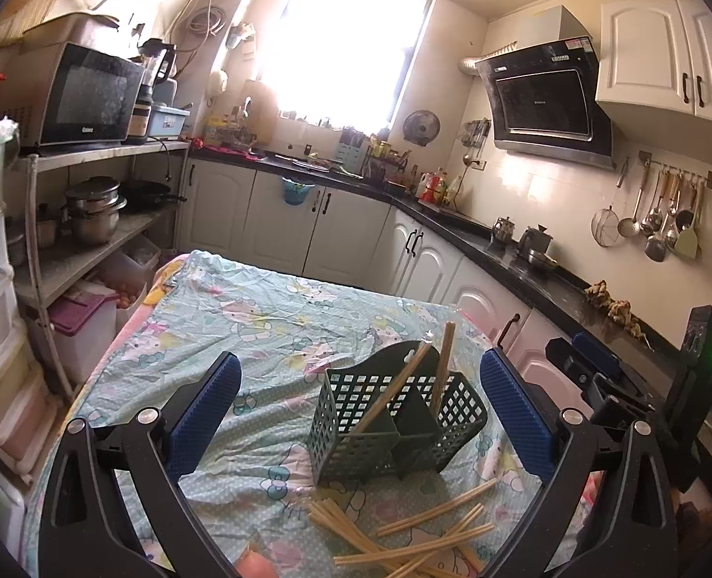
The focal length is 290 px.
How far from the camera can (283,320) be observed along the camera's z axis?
53.3 cm

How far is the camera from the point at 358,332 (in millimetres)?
575

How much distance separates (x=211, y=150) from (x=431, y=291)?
1.358m

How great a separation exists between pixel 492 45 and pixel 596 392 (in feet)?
9.086

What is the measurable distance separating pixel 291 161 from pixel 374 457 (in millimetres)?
1819

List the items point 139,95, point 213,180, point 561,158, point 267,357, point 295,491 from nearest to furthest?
point 295,491
point 267,357
point 139,95
point 561,158
point 213,180

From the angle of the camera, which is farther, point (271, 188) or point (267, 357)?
point (271, 188)

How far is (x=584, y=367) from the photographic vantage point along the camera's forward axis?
13.9cm

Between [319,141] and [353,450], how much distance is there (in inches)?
83.75

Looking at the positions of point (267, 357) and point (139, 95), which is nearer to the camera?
point (267, 357)

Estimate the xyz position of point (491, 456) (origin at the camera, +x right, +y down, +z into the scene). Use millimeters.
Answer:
(200, 252, 354)

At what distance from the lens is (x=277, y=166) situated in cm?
148.3

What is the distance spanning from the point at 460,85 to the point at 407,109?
0.564m

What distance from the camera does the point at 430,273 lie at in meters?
1.222

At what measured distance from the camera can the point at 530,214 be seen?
132.9cm

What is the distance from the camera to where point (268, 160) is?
1.565m

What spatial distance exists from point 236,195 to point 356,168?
37.51 inches

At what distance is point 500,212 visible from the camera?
1563mm

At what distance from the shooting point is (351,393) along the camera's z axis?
0.992ft

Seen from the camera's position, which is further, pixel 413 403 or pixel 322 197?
pixel 322 197

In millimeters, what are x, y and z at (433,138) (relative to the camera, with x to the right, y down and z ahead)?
(620, -1186, 2064)

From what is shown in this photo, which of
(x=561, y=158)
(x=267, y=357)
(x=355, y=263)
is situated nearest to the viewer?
(x=267, y=357)

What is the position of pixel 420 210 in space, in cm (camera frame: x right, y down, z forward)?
(32.0, -38.8, 140.1)
